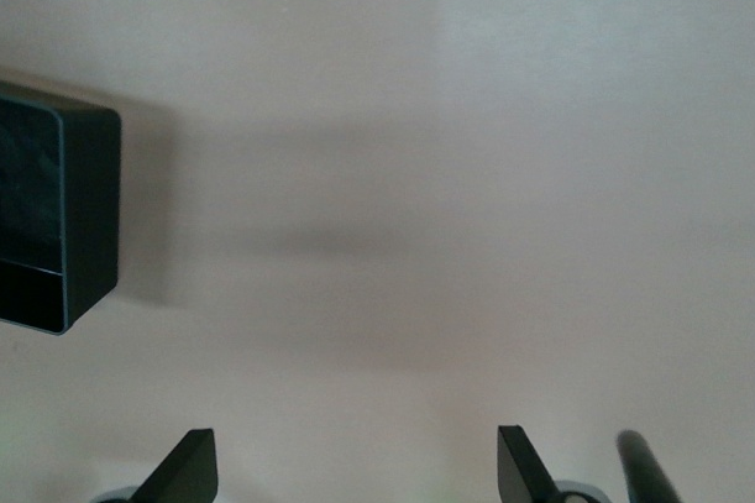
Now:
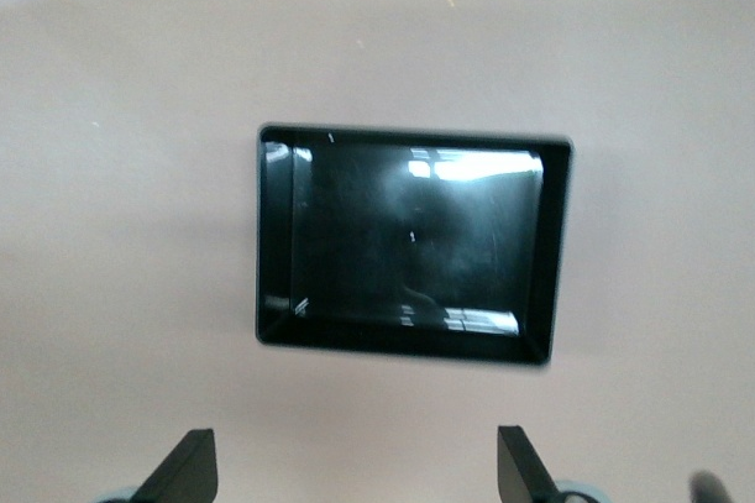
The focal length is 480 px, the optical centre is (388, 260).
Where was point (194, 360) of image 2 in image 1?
[302, 284]
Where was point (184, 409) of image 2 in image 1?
[294, 338]
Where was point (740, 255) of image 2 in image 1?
out of view
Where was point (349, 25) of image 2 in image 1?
out of view
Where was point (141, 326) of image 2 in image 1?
[236, 250]
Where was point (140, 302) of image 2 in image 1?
[232, 221]
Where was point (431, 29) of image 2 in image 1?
out of view
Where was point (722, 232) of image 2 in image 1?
out of view
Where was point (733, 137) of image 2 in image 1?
out of view
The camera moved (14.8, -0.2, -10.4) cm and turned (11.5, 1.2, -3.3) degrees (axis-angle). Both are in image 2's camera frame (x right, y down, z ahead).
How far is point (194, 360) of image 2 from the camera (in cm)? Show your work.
Same point in image 1: (302, 284)
Lens distortion: small
Corrected for the turn = (302, 284) rotated by (-11.5, -1.2, 3.3) degrees = (285, 378)
Parallax in x = 285 − 194 = 91 px
Pixels from centre = 285 − 388 = -103 px
Depth = (focal length × move right − pixels from centre × move ahead) ÷ parallax = (480 × 14.8 − (-103) × (-10.4)) ÷ 91 = (7104 − 1071.2) ÷ 91 = 6032.8 ÷ 91 = 66.3 cm
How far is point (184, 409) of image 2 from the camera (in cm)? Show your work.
Same point in image 1: (294, 338)
Lens distortion: small
Corrected for the turn = (294, 338) rotated by (-11.5, -1.2, 3.3) degrees = (271, 436)
Parallax in x = 271 − 184 = 87 px
Pixels from centre = 271 − 388 = -117 px
Depth = (focal length × move right − pixels from centre × move ahead) ÷ parallax = (480 × 14.8 − (-117) × (-10.4)) ÷ 87 = (7104 − 1216.8) ÷ 87 = 5887.2 ÷ 87 = 67.7 cm
